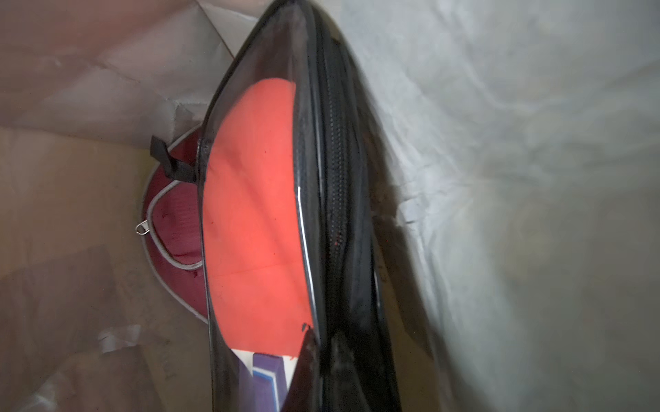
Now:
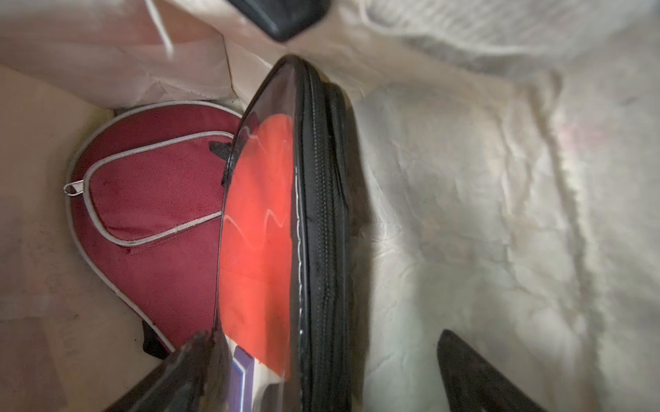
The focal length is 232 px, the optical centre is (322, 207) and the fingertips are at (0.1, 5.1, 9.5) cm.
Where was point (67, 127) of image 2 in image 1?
[126, 176]
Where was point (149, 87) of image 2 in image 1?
[174, 113]
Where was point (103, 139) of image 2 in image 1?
[156, 177]
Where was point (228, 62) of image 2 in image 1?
[224, 44]
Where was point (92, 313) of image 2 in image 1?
[181, 337]
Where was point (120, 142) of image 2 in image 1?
[167, 176]
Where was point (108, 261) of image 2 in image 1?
[183, 286]
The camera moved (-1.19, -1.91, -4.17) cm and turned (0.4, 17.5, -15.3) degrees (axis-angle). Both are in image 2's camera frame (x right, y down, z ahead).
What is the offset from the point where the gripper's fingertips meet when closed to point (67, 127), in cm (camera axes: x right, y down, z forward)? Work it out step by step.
Match in image 1: (126, 176)
Lens distortion: small
Corrected for the turn = (126, 176) rotated by (-0.4, -17.5, 15.3) degrees = (-18, 82)
Shift in x = -18 - 67 = -85 px
Pixels from centre = -18 - 322 = -340 px
Depth = (focal length · move right - pixels from centre · move ahead) / shift = (232 · (-1.19) - (-340) · (-4.17)) / (-85) = (-276.08 - 1417.8) / (-85) = -1693.88 / (-85) = 19.9 cm
Right of the camera ≈ -22.0 cm
Down from the camera ≈ -6.4 cm
From the fingertips = (right, down, depth) - fingertips = (-22.0, -6.4, 19.9) - (0.1, 5.1, 9.5) = (-22.1, -11.5, 10.4) cm
Would closing now pinch that exact spot? no
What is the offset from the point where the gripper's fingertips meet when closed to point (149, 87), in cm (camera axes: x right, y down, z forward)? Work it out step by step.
Match in image 1: (174, 113)
Lens distortion: small
Corrected for the turn = (174, 113) rotated by (-0.4, -17.5, 15.3) degrees = (91, 32)
Shift in x = 91 - 149 = -58 px
Pixels from centre = 91 - 322 = -231 px
Depth = (focal length · move right - pixels from centre · move ahead) / shift = (232 · (-1.19) - (-231) · (-4.17)) / (-58) = (-276.08 - 963.27) / (-58) = -1239.35 / (-58) = 21.4 cm
Right of the camera ≈ -16.1 cm
Down from the camera ≈ -10.4 cm
From the fingertips = (right, down, depth) - fingertips = (-16.1, -10.4, 21.4) - (0.1, 5.1, 9.5) = (-16.2, -15.5, 11.9) cm
Would closing now pinch that exact spot? no
